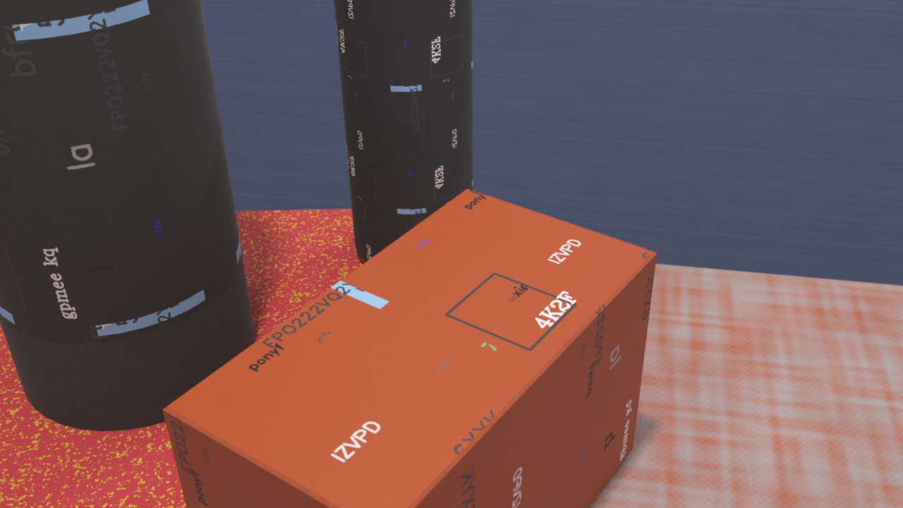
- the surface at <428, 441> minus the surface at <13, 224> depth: -7 cm
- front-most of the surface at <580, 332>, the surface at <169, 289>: the surface at <580, 332>
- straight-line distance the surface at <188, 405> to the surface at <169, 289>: 10 cm
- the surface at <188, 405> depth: 23 cm
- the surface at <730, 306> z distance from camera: 40 cm
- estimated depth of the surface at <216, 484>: 23 cm
